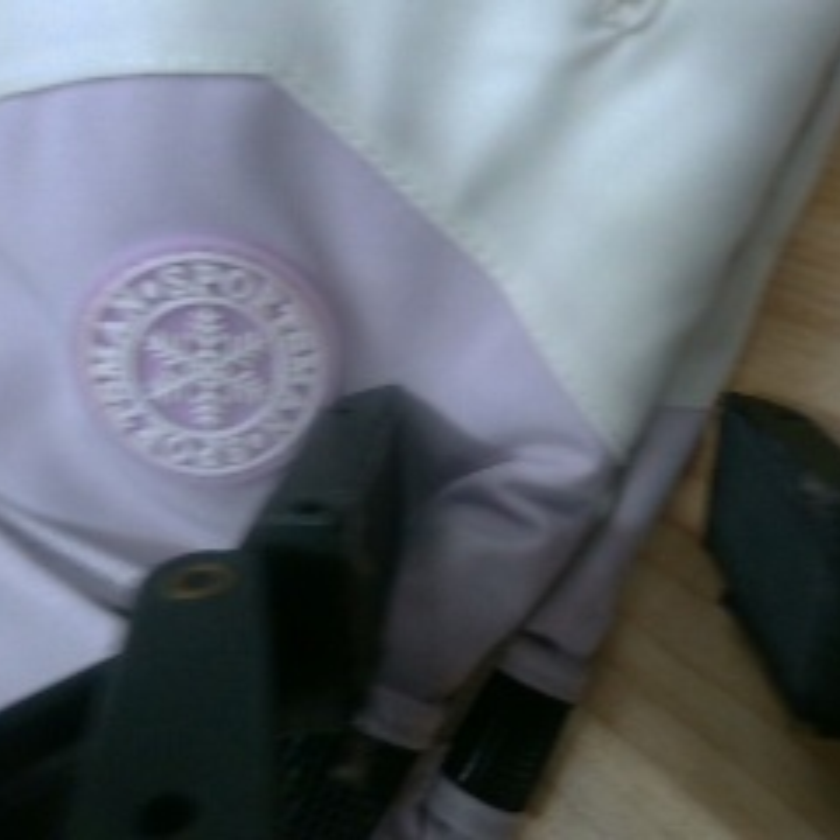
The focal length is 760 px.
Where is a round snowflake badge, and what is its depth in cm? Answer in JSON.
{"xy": [208, 365], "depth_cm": 9.2}
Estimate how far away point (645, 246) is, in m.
0.09
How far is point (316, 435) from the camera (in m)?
0.09
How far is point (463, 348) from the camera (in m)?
0.09
